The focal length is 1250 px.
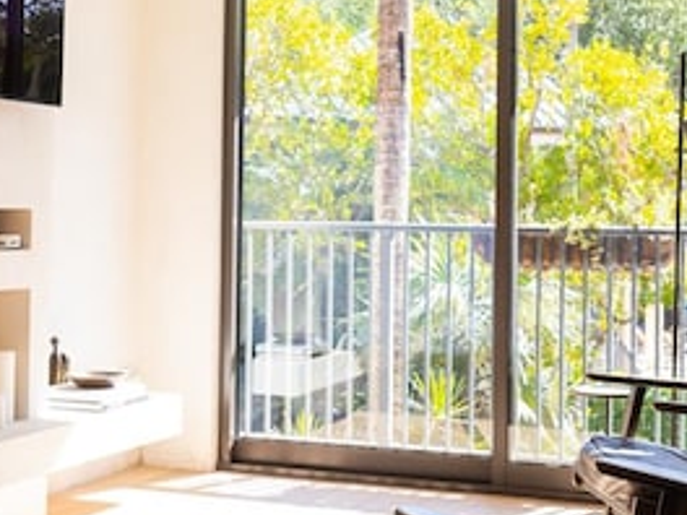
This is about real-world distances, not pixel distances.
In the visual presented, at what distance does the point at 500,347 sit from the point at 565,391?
0.48 metres

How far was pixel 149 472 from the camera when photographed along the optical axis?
5.20m

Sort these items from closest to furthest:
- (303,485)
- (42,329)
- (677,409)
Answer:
(677,409) → (42,329) → (303,485)

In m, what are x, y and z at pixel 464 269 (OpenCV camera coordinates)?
(0.51, 0.05, 5.27)

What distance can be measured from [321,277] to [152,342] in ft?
2.55

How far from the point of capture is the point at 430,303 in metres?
5.35

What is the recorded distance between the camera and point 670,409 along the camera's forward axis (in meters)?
3.33

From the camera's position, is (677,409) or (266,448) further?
(266,448)

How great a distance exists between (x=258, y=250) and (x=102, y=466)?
1.11 metres

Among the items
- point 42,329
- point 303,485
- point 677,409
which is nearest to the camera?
point 677,409

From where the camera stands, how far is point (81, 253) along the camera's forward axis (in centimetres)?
489

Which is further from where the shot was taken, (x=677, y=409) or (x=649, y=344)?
(x=649, y=344)

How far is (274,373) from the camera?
549 cm

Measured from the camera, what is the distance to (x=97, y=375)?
461cm

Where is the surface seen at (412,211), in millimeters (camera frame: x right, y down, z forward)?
(295, -196, 5329)

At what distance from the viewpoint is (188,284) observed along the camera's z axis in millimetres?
5243

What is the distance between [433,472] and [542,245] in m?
1.01

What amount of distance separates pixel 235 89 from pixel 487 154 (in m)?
1.08

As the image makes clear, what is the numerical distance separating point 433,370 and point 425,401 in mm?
138

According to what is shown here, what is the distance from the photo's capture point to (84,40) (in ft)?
15.8

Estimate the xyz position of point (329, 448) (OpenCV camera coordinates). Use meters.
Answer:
(-0.06, 0.79, 5.22)

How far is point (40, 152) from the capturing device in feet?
13.8

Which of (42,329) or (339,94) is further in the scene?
(339,94)
